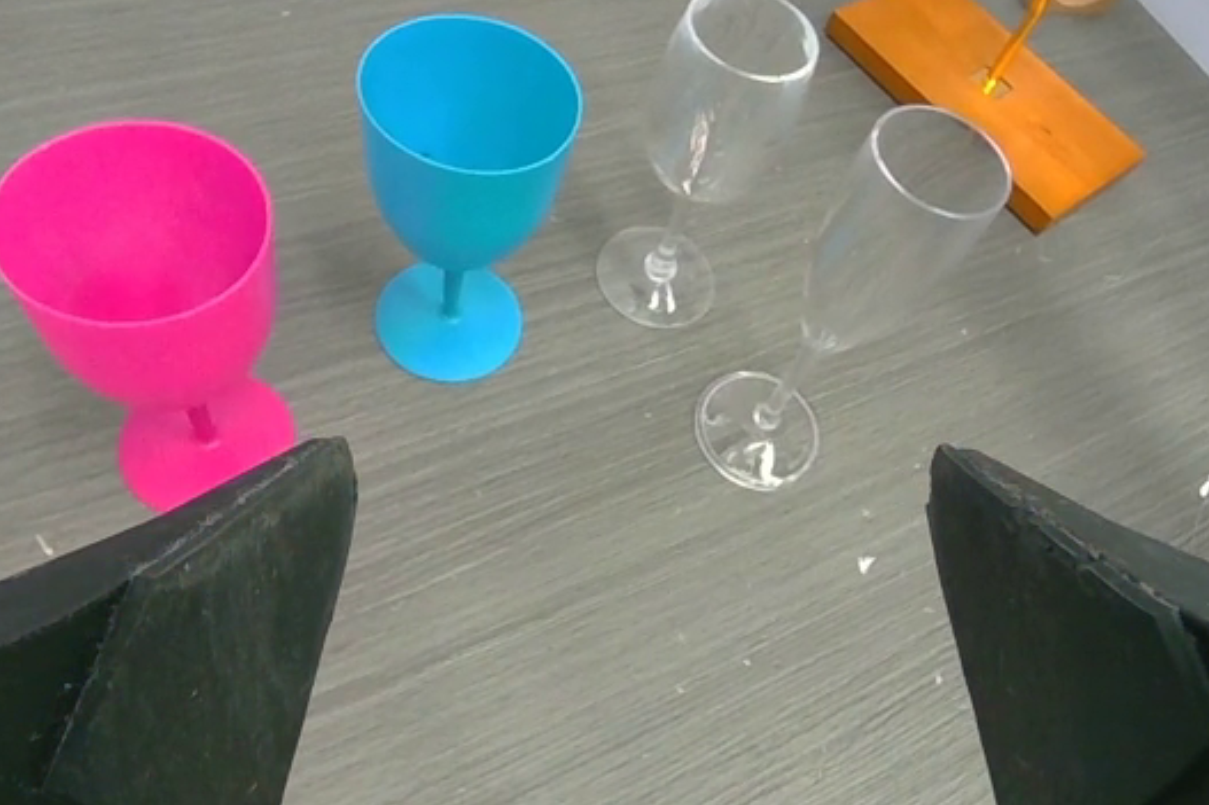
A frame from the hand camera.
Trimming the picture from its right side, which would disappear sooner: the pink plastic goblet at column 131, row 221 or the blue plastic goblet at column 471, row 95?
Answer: the blue plastic goblet
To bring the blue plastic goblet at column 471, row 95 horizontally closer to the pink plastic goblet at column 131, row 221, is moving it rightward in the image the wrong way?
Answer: yes
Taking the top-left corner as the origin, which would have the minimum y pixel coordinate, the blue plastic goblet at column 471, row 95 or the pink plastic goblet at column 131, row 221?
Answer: the blue plastic goblet
